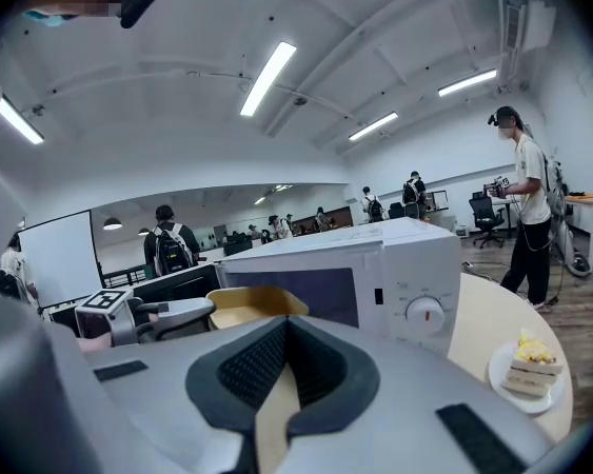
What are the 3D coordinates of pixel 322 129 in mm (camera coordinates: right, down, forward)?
(699, -2776, 3601)

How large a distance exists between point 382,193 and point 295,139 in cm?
289.4

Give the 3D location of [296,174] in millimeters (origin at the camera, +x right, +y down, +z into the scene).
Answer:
(7, -1543, 3749)

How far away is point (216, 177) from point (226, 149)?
681 millimetres

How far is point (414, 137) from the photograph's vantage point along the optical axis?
314.3cm

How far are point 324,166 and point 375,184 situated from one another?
5.266 feet

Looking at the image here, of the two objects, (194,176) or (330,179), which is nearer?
(194,176)

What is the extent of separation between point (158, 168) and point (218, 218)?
2.740 meters

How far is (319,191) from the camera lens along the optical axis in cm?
611.6

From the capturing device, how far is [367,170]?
443.6cm

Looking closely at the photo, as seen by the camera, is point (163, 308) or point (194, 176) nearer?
point (163, 308)

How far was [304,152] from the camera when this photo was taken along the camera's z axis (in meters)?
3.944

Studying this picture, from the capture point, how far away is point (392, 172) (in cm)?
387.9

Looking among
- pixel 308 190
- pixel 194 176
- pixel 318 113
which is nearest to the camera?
pixel 194 176

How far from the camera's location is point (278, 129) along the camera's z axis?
3.088m

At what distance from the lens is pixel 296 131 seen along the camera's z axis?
11.608 feet

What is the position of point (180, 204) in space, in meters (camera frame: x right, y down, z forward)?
(-3.538, -0.981, 4.135)

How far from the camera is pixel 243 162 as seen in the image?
3.010 m

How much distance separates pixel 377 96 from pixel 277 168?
8.858 feet

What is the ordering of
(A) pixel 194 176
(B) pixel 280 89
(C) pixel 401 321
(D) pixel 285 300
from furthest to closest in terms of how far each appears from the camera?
(A) pixel 194 176 → (B) pixel 280 89 → (D) pixel 285 300 → (C) pixel 401 321

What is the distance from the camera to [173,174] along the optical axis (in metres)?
2.233

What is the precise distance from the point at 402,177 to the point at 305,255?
15.714 ft

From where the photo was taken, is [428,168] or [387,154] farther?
[387,154]
